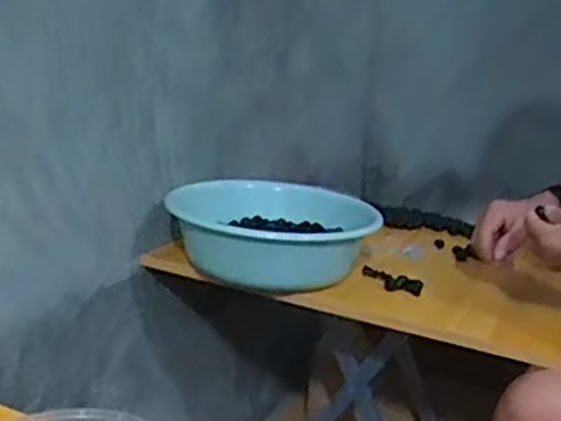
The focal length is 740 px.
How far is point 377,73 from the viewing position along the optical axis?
1.539 meters

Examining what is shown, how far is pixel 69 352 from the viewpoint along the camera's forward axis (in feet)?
2.999

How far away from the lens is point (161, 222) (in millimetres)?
1001

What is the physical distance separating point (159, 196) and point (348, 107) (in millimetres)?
564

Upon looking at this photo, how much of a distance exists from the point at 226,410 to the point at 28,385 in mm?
514

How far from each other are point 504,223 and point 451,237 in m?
0.225

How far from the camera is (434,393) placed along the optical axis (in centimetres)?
128.9

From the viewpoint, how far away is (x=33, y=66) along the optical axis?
2.501 feet

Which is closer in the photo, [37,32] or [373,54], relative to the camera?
[37,32]

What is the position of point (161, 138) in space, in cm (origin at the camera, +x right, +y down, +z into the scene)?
(-15.8, -9.7, 98.5)

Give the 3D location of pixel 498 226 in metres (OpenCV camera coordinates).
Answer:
(0.266, 0.019, 0.893)

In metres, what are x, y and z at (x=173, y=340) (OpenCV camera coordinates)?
(-0.162, 0.198, 1.125)

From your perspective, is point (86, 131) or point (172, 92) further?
point (172, 92)

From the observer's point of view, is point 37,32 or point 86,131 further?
point 86,131

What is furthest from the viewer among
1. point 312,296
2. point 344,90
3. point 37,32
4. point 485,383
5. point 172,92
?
point 344,90

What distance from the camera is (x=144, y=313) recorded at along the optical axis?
40.84 inches

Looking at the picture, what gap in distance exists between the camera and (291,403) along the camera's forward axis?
4.816 feet

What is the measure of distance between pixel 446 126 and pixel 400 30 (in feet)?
0.889

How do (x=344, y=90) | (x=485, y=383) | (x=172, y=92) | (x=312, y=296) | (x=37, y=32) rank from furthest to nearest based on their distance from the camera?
(x=344, y=90) → (x=485, y=383) → (x=172, y=92) → (x=312, y=296) → (x=37, y=32)

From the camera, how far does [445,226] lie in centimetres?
116.3

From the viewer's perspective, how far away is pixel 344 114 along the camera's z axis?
145.2 cm

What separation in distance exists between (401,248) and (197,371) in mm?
394

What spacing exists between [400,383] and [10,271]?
2.434 feet
